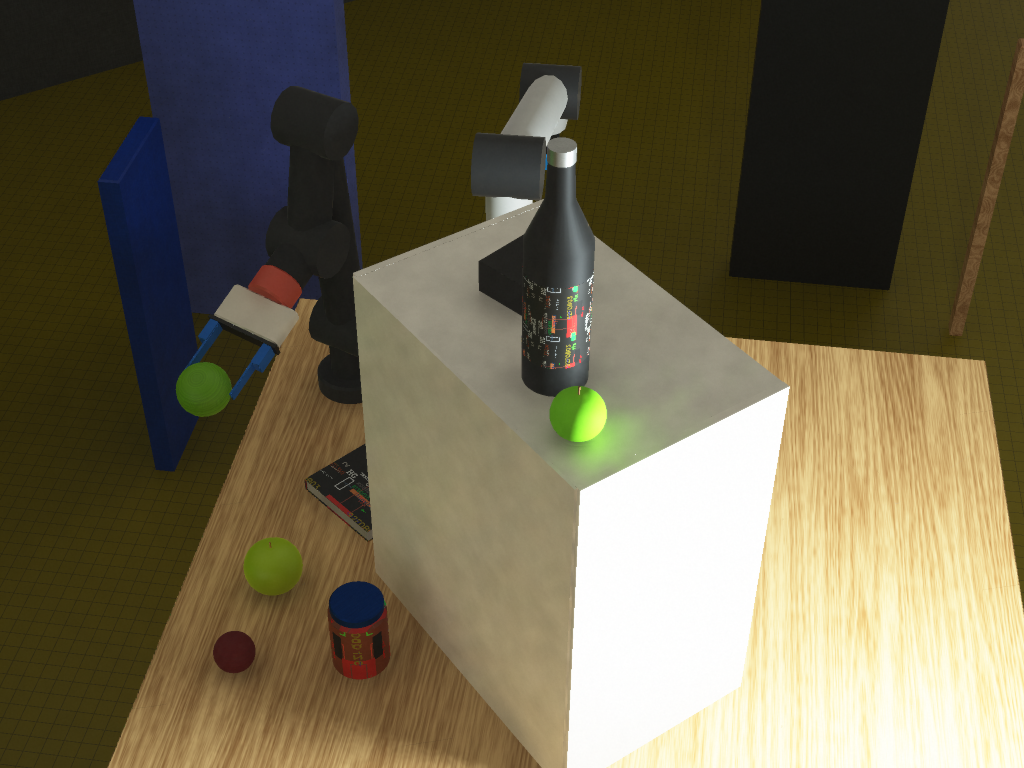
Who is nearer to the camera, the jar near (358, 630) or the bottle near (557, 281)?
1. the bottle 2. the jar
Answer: 1
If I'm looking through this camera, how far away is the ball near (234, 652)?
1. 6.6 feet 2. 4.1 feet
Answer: 1
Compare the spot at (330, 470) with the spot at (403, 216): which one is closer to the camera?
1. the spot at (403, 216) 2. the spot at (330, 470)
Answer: 2
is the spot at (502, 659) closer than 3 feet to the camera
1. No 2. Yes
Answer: 1
